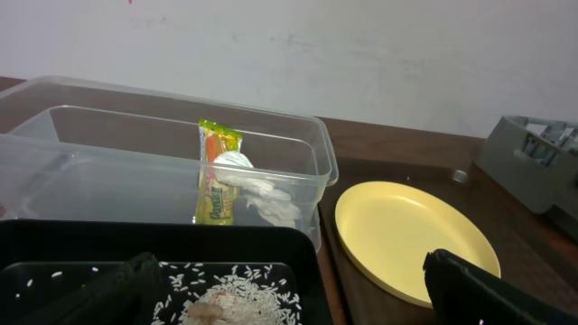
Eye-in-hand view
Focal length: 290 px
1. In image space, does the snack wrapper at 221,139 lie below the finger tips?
No.
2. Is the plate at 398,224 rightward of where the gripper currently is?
Yes.
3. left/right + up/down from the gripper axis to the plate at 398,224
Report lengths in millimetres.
Move 136 mm right and 159 mm down.
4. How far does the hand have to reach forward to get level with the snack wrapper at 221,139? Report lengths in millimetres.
Something like 249 mm.
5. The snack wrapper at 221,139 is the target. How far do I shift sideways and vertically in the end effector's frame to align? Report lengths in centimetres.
It's 8.1 cm left and 5.4 cm down.
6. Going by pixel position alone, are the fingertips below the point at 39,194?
Yes.
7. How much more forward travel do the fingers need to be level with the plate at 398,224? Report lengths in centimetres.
Around 22.6 cm forward.
